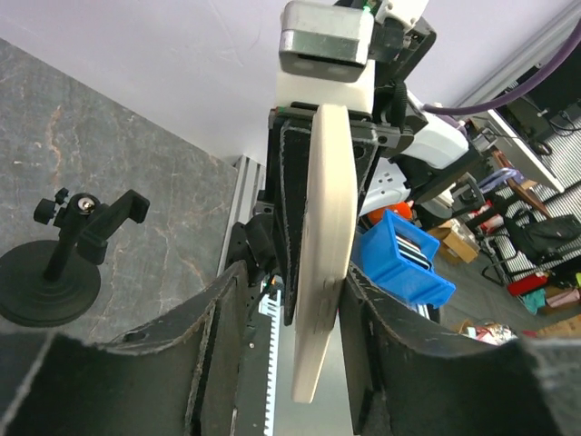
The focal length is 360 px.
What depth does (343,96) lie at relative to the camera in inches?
8.10

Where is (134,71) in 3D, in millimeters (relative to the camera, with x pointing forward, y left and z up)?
(679, 310, 285)

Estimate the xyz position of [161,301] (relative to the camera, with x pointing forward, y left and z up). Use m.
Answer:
(0.511, 0.194, -0.118)

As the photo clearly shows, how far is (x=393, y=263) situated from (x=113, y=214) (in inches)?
23.82

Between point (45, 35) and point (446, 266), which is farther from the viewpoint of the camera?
point (446, 266)

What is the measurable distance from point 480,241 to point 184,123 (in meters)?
3.780

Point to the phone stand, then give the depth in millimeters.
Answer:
(65, 259), 394 millimeters

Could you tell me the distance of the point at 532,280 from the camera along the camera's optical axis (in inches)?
142.94

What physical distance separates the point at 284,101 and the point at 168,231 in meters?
0.438

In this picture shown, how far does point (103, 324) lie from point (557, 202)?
4.615 meters

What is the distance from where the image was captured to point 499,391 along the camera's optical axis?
0.035 m

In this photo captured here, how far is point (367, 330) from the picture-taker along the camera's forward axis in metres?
0.083

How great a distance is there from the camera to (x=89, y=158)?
571 millimetres

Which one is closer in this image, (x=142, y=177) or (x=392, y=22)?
(x=392, y=22)

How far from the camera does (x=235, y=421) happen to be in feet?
1.548

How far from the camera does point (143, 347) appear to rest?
58mm

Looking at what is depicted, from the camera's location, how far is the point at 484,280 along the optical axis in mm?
3447

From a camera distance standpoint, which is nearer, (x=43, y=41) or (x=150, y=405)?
(x=150, y=405)
